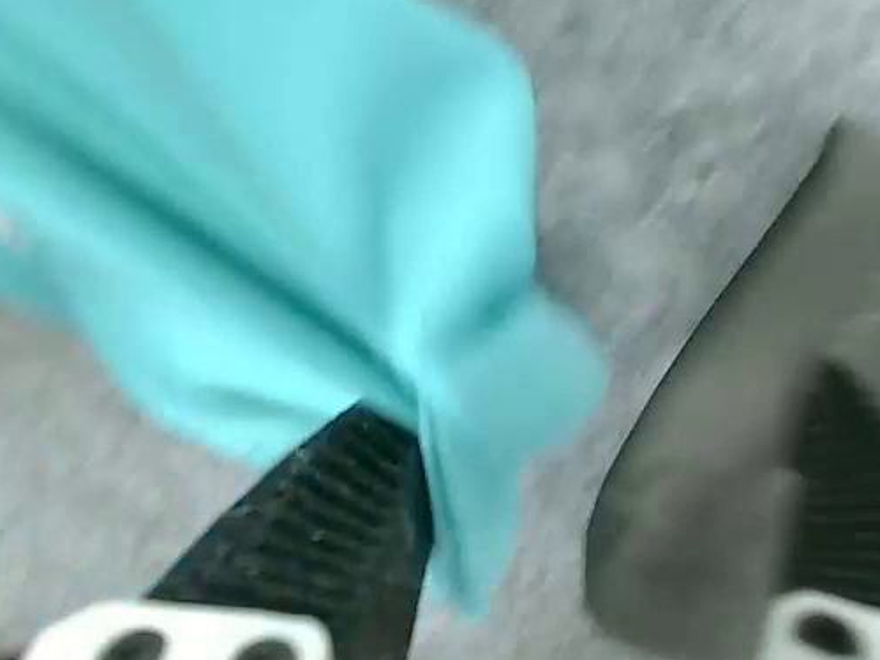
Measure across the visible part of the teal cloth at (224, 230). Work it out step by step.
True size ~ 12.2 cm
Edges: (16, 230), (533, 230)
Size in the image = 533 - 16 = 517 px
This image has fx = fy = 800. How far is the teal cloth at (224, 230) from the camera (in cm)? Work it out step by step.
Depth = focal length * true size / size in the image = 800 * 12.2 / 517 = 18.9 cm
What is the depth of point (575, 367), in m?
0.218
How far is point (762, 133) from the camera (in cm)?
20.4
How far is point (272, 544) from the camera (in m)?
0.088
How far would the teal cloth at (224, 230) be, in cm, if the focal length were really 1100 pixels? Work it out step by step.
Depth = focal length * true size / size in the image = 1100 * 12.2 / 517 = 26.0 cm
